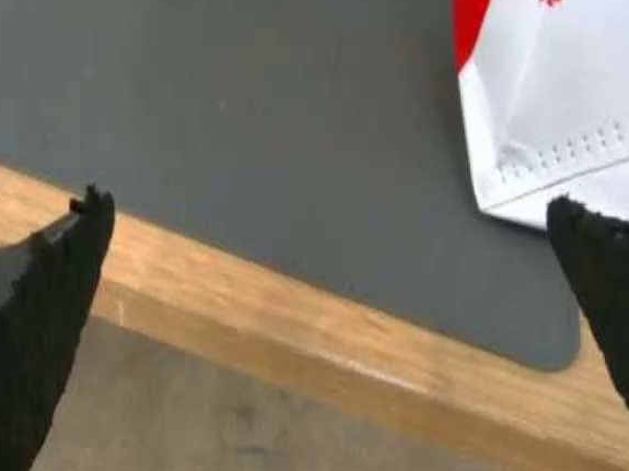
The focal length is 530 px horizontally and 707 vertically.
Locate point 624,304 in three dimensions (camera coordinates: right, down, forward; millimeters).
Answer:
(59, 10, 104)

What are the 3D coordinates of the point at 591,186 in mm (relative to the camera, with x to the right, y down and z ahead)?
(103, -14, 203)

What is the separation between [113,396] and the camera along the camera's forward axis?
3.107ft

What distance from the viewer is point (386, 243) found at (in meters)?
0.218

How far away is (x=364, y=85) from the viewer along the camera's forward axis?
26.8cm

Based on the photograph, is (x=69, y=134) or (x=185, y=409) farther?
(x=185, y=409)

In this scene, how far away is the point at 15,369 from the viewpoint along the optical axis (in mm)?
84

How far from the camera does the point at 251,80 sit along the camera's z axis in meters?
0.262

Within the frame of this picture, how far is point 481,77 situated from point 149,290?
142 millimetres

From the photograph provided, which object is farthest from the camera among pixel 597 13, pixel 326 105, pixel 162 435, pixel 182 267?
pixel 162 435

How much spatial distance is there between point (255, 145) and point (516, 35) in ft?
0.369

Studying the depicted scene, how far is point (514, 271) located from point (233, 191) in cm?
11.7

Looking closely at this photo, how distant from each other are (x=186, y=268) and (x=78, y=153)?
6.9 cm

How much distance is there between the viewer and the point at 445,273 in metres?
0.213

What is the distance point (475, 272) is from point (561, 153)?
46 millimetres

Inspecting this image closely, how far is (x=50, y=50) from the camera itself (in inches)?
10.24

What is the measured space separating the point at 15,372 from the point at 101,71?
19.6 cm

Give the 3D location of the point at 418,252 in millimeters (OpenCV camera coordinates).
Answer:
(41, 5, 217)

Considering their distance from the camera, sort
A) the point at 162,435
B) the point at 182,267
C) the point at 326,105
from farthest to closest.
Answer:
1. the point at 162,435
2. the point at 326,105
3. the point at 182,267

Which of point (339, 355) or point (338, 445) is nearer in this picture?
point (339, 355)

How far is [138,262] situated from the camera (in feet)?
0.660

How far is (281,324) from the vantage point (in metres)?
0.195

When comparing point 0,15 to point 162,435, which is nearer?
point 0,15
